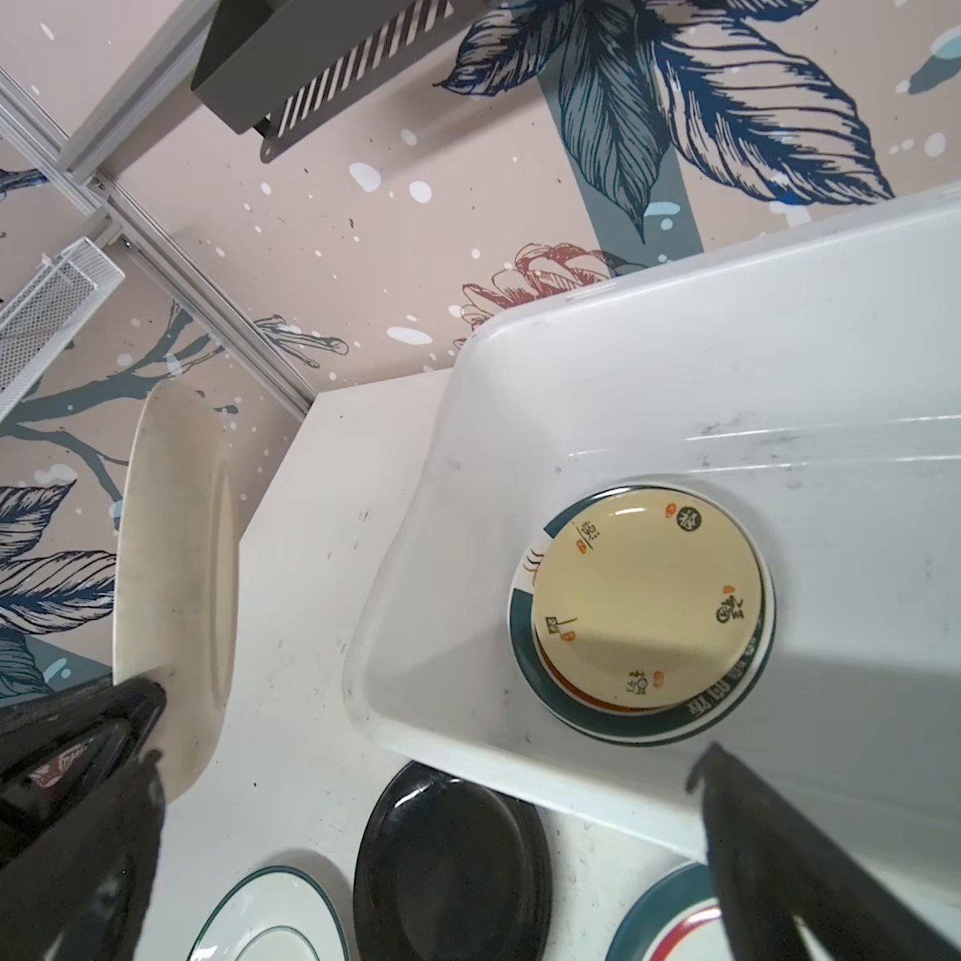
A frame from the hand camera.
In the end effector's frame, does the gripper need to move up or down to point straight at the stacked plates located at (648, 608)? down
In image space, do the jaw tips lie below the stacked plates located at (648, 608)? yes
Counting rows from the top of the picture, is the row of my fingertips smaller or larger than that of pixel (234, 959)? smaller
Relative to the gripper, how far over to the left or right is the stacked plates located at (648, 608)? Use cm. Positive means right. +15.4
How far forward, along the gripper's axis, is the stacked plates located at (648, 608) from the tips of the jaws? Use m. 0.235
